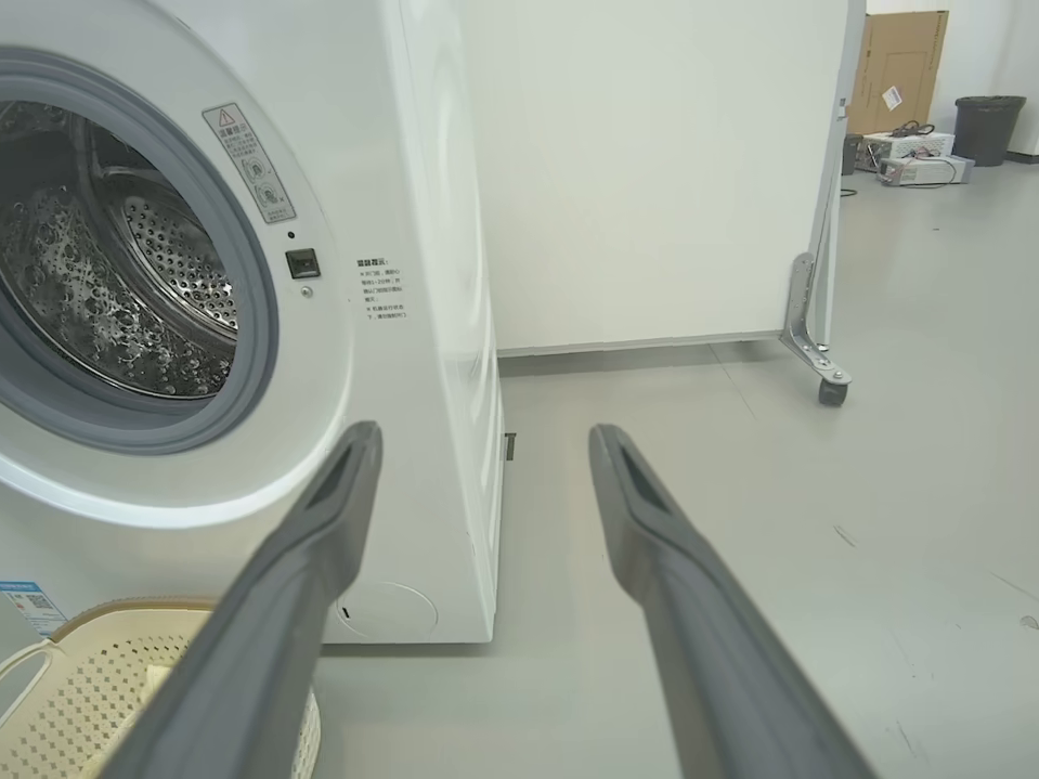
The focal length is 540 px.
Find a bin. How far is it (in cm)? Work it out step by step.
Pixel: (988, 125)
Endpoints: (954, 129), (1013, 131)
Size in pixels = √((1013 − 954)² + (131 − 129)²) = 59 px
Actual size ≈ 23.2 cm
Depth = focal length × actual size / size in pixels = 540 × 23.2 / 59 = 212.3 cm
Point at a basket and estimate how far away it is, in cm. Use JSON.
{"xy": [87, 673], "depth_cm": 51.6}
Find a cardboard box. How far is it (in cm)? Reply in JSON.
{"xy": [898, 54], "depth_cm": 212.1}
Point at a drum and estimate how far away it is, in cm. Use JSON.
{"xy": [108, 283], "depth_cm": 65.5}
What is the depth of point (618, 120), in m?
0.834
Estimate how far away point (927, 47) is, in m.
2.107
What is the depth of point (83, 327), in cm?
61.9
